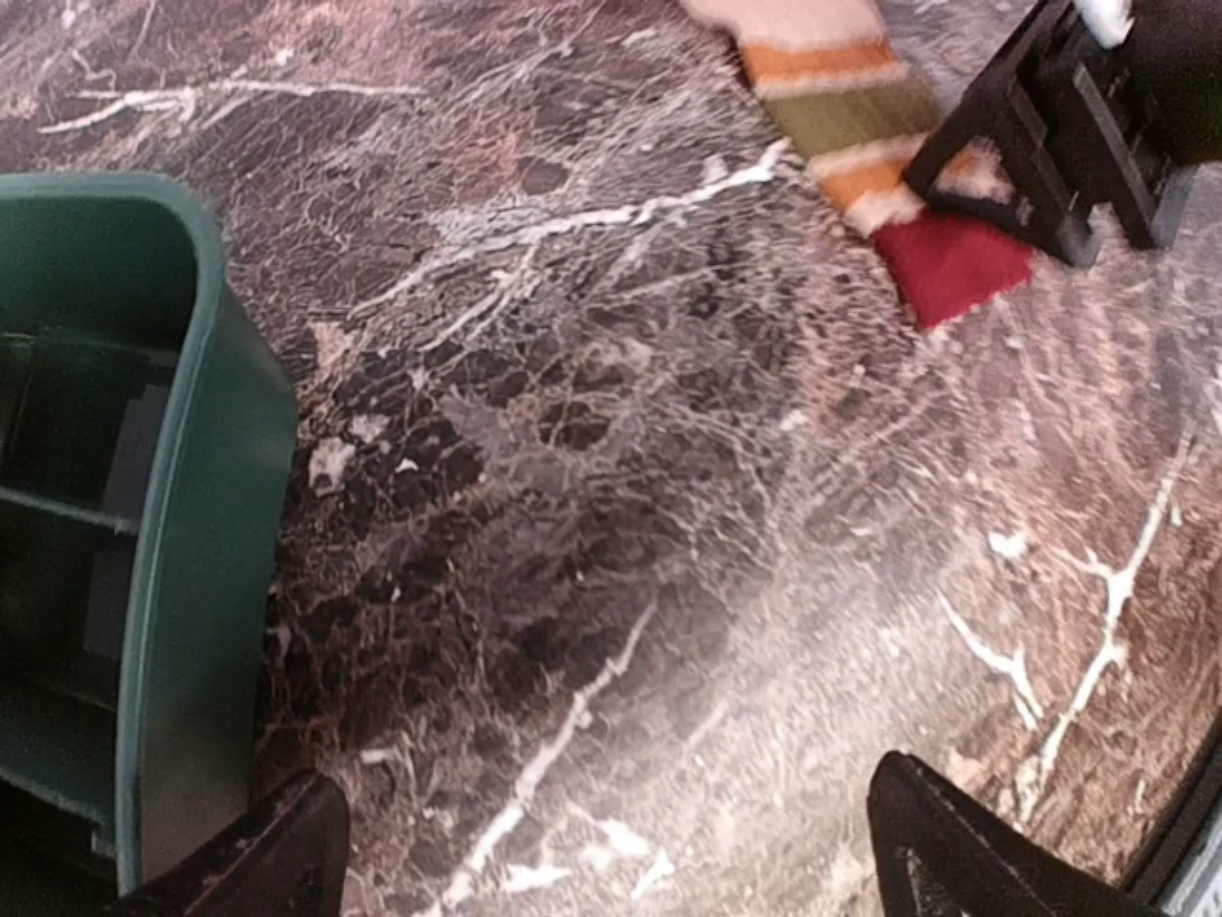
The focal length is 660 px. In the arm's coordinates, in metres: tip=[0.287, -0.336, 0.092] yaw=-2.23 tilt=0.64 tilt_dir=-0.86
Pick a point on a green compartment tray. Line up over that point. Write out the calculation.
Green compartment tray: pixel (149, 409)
Spot straight below the gripper: (566, 717)
Error right in the image: about -0.127 m
Error up in the image: about 0.085 m
Image right, in the arm's axes = (cos(yaw), sin(yaw)) = (cos(-2.23), sin(-2.23)) = (-0.612, -0.790)
Image up, in the arm's axes = (-sin(yaw), cos(yaw)) = (0.790, -0.612)
Move = error right * image right + error up * image up = -0.127 * (-0.612, -0.790) + 0.085 * (0.790, -0.612) = (0.145, 0.048) m
New position = tip + move = (0.287, -0.336) + (0.145, 0.048) = (0.432, -0.288) m
Distance to move = sqrt(0.145^2 + 0.048^2) = 0.153 m
Lined up before the move (within 0.02 m)? 0.153 >= 0.02, so no
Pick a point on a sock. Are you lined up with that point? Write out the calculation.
Sock: pixel (825, 71)
Spot straight below the gripper: (566, 717)
Error right in the image: about 0.105 m
Error up in the image: about 0.229 m
Image right, in the arm's axes = (cos(yaw), sin(yaw)) = (cos(-2.23), sin(-2.23)) = (-0.612, -0.790)
Image up, in the arm's axes = (-sin(yaw), cos(yaw)) = (0.790, -0.612)
Move = error right * image right + error up * image up = 0.105 * (-0.612, -0.790) + 0.229 * (0.790, -0.612) = (0.117, -0.223) m
New position = tip + move = (0.287, -0.336) + (0.117, -0.223) = (0.404, -0.559) m
Distance to move = sqrt(0.117^2 + (-0.223)^2) = 0.252 m
Lined up (within 0.02 m)? 0.252 >= 0.02, so no
